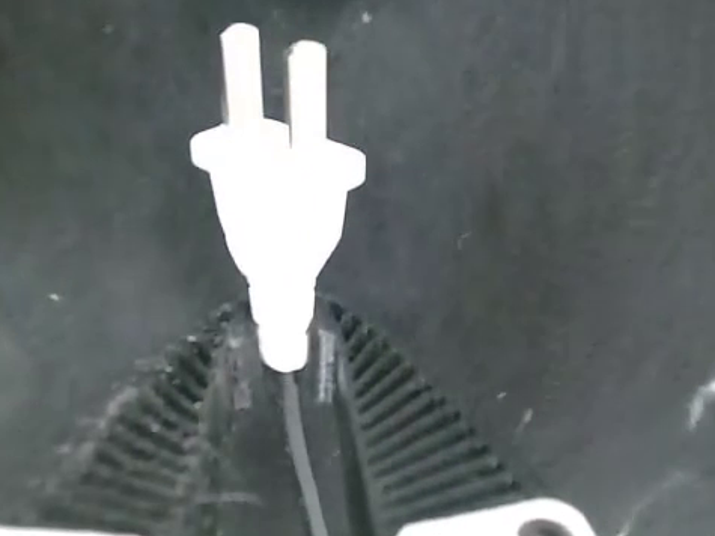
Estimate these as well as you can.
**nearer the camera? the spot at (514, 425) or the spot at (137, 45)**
The spot at (137, 45)

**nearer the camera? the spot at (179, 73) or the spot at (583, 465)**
The spot at (179, 73)

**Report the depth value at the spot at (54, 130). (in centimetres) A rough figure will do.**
Roughly 11 cm

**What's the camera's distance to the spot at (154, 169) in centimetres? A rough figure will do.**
Roughly 12 cm

